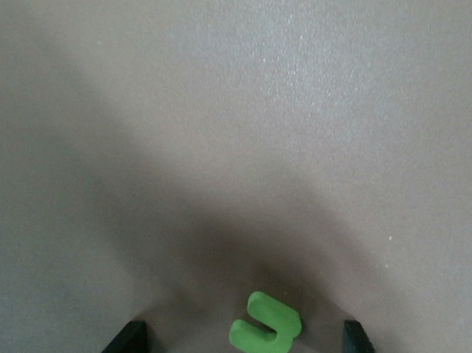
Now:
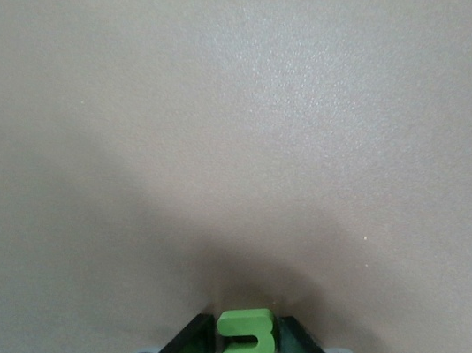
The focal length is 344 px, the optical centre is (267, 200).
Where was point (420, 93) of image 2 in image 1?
[471, 96]
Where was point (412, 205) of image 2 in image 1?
[442, 211]
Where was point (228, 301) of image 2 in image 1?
[238, 286]
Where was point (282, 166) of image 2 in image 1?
[315, 152]
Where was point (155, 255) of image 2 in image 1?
[165, 229]
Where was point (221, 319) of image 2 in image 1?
moved
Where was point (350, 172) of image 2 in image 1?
[385, 169]
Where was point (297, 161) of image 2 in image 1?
[332, 150]
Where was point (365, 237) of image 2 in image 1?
[389, 238]
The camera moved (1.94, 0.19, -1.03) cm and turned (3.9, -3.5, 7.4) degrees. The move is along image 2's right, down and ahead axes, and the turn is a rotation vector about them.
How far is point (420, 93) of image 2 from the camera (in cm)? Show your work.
In image 1: (471, 96)
Lens distortion: small
Without the rotation = (471, 96) rotated by (-3.9, 3.5, -7.4) degrees = (482, 91)
Shift in x = 482 − 420 = 62 px
Pixels from centre = 482 − 267 = 215 px
Depth = (focal length × move right − pixels from centre × move ahead) / shift = (344 × 1.94 − 215 × (-1.03)) / 62 = (667.36 − (-221.45)) / 62 = 888.81 / 62 = 14.3 cm
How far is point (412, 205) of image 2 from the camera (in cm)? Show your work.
In image 1: (442, 211)
Lens distortion: small
Without the rotation = (442, 211) rotated by (-3.9, 3.5, -7.4) degrees = (471, 210)
Shift in x = 471 − 412 = 59 px
Pixels from centre = 471 − 267 = 204 px
Depth = (focal length × move right − pixels from centre × move ahead) / shift = (344 × 1.94 − 204 × (-1.03)) / 59 = (667.36 − (-210.12)) / 59 = 877.48 / 59 = 14.9 cm
